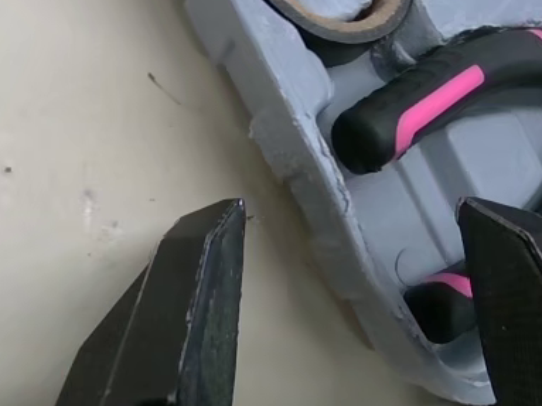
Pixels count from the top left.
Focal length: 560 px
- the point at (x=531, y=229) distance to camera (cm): 8
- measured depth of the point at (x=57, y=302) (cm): 10
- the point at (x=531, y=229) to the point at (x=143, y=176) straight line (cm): 7
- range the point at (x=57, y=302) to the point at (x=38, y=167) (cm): 2
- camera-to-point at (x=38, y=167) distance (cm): 10
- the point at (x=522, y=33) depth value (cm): 12
